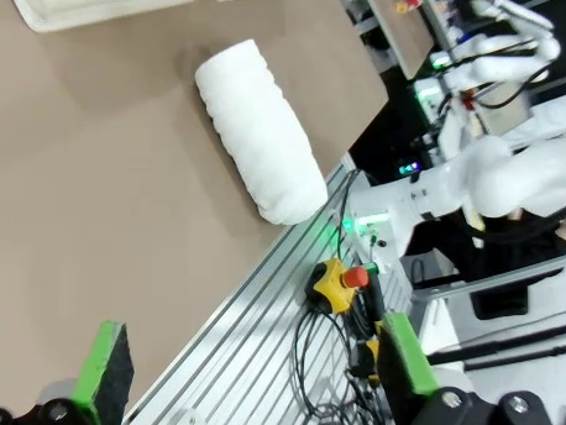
closer: the spot at pixel (399, 232) or the white towel near (261, 129) - the white towel near (261, 129)
proximity winner the spot at pixel (438, 58) vs the spot at pixel (195, 88) - the spot at pixel (195, 88)
the spot at pixel (398, 42) z distance from camera - 1860 mm
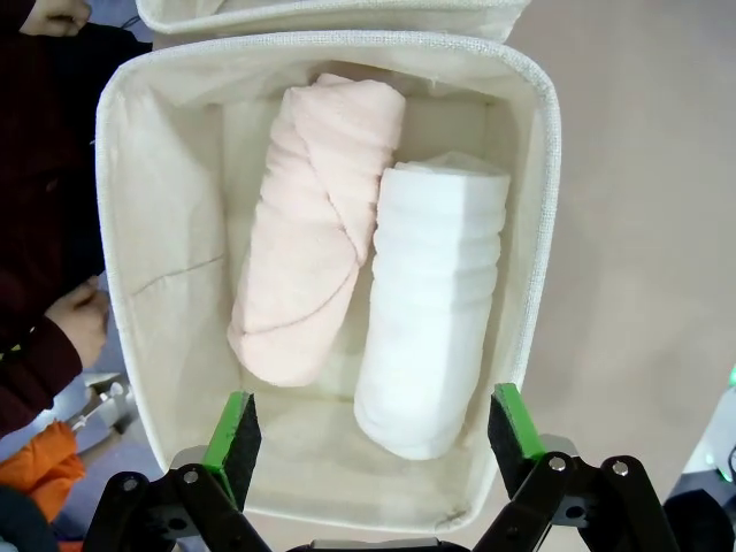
proximity winner the spot at pixel (691, 254) vs the white towel near (431, 299) - the white towel near (431, 299)
the spot at pixel (575, 231) z distance from camera - 296 mm
